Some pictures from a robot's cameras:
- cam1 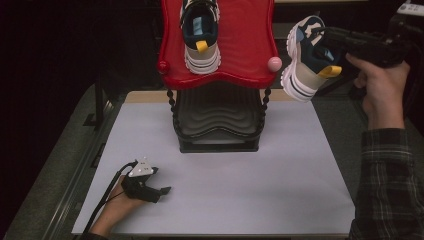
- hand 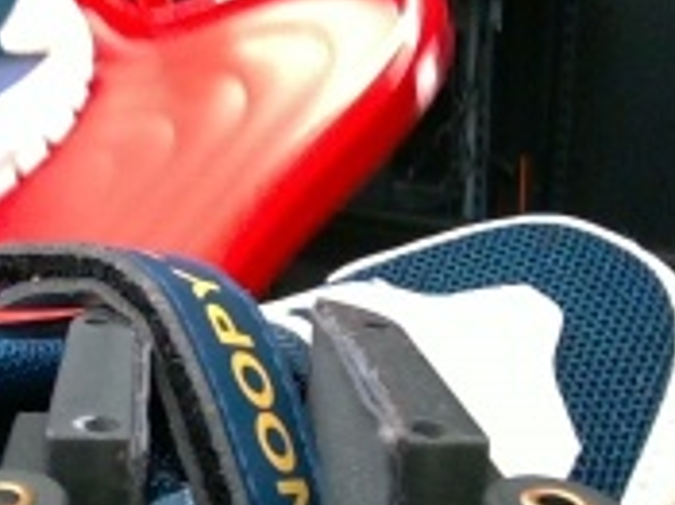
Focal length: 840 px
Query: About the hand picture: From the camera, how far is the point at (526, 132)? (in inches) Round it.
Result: 78 inches.
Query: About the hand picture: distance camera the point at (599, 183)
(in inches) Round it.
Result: 73 inches.
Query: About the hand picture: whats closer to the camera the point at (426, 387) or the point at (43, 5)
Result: The point at (426, 387).
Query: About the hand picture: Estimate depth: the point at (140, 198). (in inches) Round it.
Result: 11 inches.
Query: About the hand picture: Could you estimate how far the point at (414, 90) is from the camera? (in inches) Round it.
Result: 11 inches.
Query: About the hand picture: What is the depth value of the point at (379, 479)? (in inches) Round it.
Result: 3 inches.
